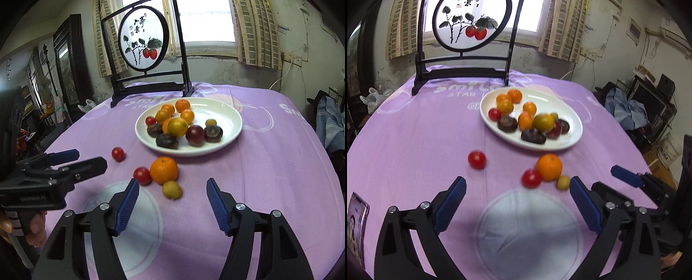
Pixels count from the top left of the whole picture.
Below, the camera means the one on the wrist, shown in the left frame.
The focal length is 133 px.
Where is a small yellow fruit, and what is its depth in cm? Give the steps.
Location: (172, 189)
Edges: (166, 181), (177, 199)
Size in pixels = sqrt((177 - 166)**2 + (199 - 181)**2) = 21 px
Real size ~ 3.1 cm
Depth = focal length * real size / size in pixels = 133 * 3.1 / 21 = 19.6 cm
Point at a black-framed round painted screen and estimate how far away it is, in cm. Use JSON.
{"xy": [143, 43], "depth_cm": 38.5}
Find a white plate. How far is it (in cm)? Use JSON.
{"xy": [228, 116], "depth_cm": 31.7}
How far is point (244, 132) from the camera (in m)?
0.276
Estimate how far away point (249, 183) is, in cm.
18.6
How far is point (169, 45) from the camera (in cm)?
86.4
